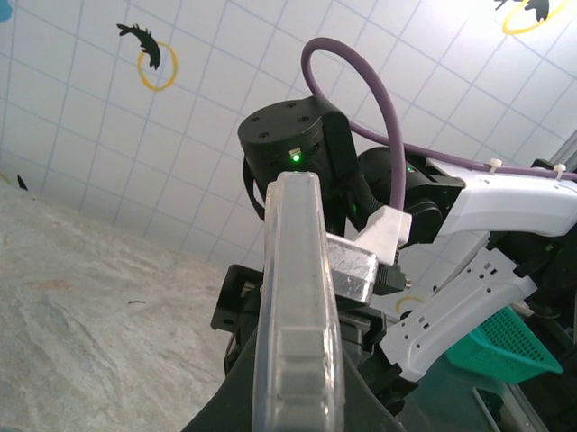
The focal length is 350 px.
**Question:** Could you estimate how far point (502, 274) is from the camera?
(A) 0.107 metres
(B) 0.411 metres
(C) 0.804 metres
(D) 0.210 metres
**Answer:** (B) 0.411 metres

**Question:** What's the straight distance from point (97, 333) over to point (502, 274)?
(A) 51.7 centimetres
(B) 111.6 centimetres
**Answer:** (A) 51.7 centimetres

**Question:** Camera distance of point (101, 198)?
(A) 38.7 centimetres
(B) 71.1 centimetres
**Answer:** (B) 71.1 centimetres

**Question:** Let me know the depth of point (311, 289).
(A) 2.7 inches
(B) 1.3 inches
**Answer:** (A) 2.7 inches

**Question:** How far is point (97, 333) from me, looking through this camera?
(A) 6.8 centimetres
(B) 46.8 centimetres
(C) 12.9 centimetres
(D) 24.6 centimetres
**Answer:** (B) 46.8 centimetres

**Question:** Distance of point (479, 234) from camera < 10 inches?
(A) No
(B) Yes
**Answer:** (A) No

